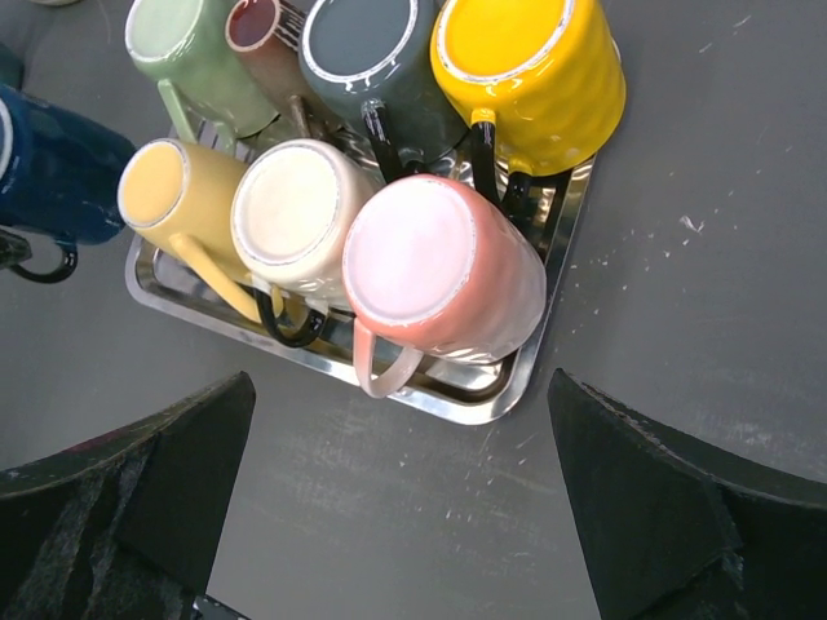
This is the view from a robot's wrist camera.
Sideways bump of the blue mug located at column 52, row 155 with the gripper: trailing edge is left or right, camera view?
right
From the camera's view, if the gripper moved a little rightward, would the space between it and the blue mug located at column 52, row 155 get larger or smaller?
larger
